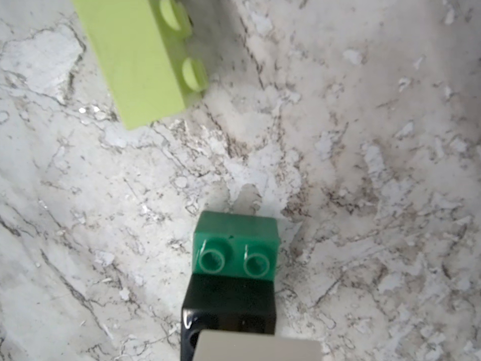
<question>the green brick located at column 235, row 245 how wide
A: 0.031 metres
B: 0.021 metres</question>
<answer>A: 0.031 metres</answer>
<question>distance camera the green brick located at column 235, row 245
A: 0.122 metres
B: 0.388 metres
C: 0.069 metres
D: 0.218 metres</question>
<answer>A: 0.122 metres</answer>
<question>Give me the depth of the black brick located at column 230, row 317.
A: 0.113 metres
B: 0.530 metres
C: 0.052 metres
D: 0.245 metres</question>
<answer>A: 0.113 metres</answer>
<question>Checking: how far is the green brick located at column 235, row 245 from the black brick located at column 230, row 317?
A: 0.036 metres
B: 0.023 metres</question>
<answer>B: 0.023 metres</answer>
